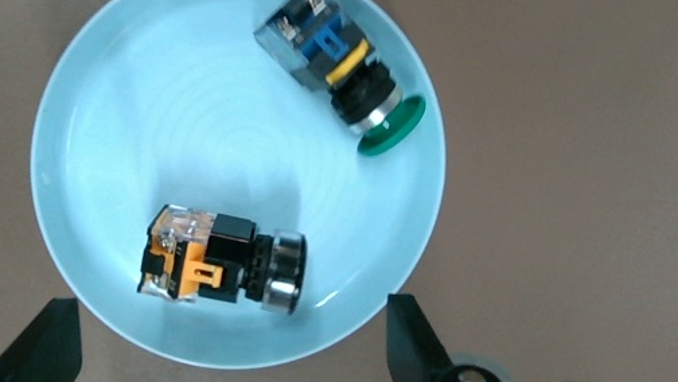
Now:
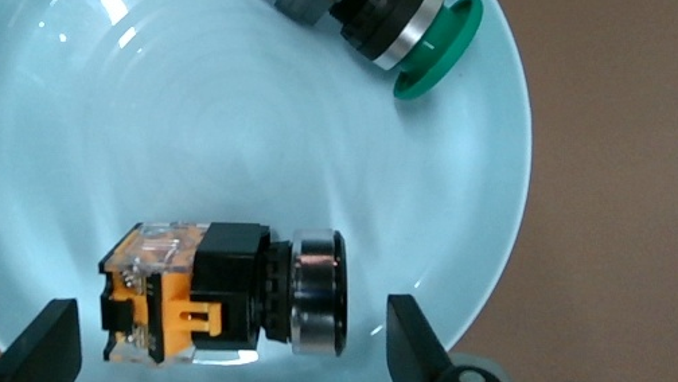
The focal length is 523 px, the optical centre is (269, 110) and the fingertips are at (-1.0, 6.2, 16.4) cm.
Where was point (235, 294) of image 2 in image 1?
[232, 263]
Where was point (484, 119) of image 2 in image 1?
[414, 176]
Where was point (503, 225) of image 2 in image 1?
[412, 250]
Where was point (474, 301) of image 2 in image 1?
[383, 297]
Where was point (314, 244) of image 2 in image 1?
[288, 240]
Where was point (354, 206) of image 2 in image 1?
[316, 218]
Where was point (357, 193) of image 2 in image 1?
[320, 210]
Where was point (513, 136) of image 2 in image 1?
[430, 192]
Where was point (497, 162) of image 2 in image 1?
[416, 207]
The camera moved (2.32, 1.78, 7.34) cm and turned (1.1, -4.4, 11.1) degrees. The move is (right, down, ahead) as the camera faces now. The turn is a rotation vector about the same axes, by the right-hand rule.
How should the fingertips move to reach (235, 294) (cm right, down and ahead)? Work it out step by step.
Match in image 1: (232, 263)
Lens distortion: small
Corrected for the turn = (232, 263) rotated by (-1.1, 4.4, -11.1) degrees = (303, 274)
Disparity in x = 303 - 235 = 68 px
Pixels from centre = 303 - 269 = 34 px
Depth = (focal length * move right - pixels from centre * move ahead) / disparity = (523 * 2.32 - 34 * 7.34) / 68 = (1213.36 - 249.56) / 68 = 963.8 / 68 = 14.2 cm
Right of the camera = (x - centre x) * depth / focal length = (235 - 269) * 14.2 / 523 = -0.9 cm
Down from the camera = (y - centre y) * depth / focal length = (294 - 110) * 14.2 / 523 = 5.0 cm
From the fingertips = (right, down, depth) - fingertips = (-0.9, 5.0, 14.2) - (-1.0, 6.2, 16.4) = (0.1, -1.2, -2.2) cm
Would the fingertips close on that exact spot? maybe
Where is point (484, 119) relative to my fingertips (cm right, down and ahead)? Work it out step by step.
Match in image 1: (414, 176)
Lens distortion: small
Corrected for the turn = (414, 176) rotated by (-1.1, 4.4, -11.1) degrees = (470, 154)
Disparity in y = 154 - 119 = 35 px
Pixels from centre = 154 - 110 = 44 px
Depth = (focal length * move down - pixels from centre * move ahead) / disparity = (523 * 1.78 - 44 * 7.34) / 35 = (930.94 - 322.96) / 35 = 607.98 / 35 = 17.4 cm
Right of the camera = (x - centre x) * depth / focal length = (484 - 269) * 17.4 / 523 = 7.2 cm
Down from the camera = (y - centre y) * depth / focal length = (119 - 110) * 17.4 / 523 = 0.3 cm
From the fingertips = (right, down, depth) - fingertips = (7.2, 0.3, 17.4) - (-1.0, 6.2, 16.4) = (8.2, -5.9, 1.0) cm
Would the fingertips close on that exact spot? no
